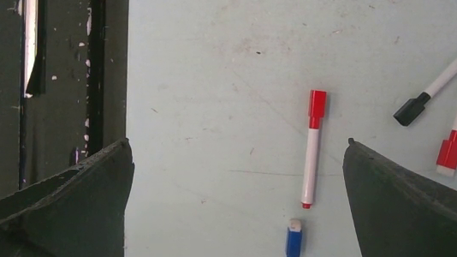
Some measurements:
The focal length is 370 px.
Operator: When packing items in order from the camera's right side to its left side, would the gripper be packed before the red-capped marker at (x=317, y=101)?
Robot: no
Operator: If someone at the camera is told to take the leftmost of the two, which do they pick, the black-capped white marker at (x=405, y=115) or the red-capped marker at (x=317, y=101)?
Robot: the red-capped marker
